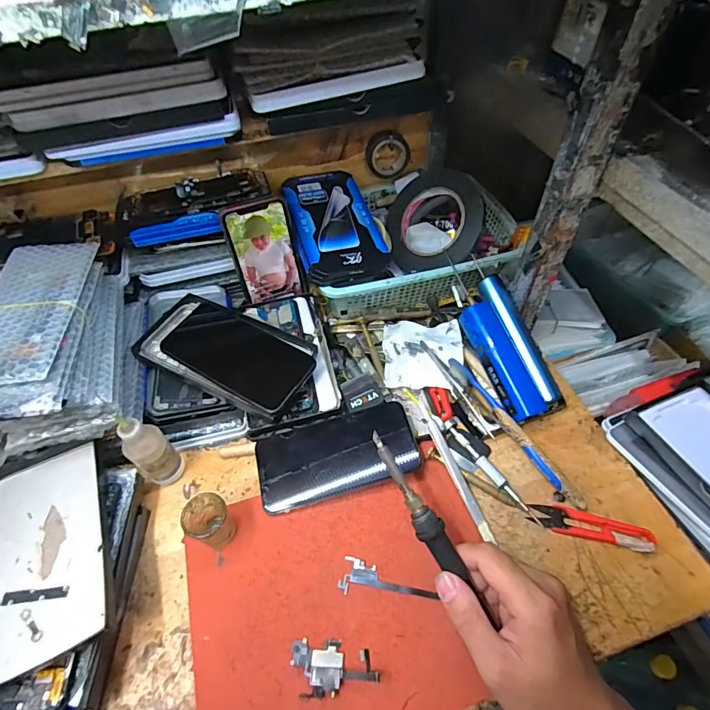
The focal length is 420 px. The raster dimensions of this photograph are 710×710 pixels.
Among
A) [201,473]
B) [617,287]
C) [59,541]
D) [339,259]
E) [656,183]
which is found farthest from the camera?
[617,287]

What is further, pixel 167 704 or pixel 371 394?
pixel 371 394

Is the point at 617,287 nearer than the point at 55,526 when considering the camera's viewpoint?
No

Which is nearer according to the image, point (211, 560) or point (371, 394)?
point (211, 560)

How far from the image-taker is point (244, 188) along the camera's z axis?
48.6 centimetres

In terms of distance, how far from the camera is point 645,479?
40.0 cm

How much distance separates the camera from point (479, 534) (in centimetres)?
37.8

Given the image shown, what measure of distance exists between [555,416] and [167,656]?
1.368 ft

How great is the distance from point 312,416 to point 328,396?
0.028m

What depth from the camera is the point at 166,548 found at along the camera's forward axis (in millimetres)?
386

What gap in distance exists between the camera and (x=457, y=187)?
1.653 feet

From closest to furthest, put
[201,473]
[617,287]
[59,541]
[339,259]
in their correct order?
1. [59,541]
2. [201,473]
3. [339,259]
4. [617,287]

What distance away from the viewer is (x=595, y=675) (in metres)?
0.281

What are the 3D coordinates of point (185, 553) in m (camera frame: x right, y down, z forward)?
(-0.152, 0.177, 0.378)

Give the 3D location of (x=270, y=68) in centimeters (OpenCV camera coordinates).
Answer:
(-7.6, -26.1, 38.5)

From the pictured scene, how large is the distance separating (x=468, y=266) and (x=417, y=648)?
1.250 ft

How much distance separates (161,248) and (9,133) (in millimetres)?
160

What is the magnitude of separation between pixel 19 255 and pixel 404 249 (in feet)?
1.351

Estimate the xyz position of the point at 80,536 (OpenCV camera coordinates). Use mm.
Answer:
(-224, 148, 344)

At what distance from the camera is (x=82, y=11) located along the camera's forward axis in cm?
17.6

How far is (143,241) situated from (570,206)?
430 mm

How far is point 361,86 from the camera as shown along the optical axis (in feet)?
1.362

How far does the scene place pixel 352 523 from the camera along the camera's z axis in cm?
38.9
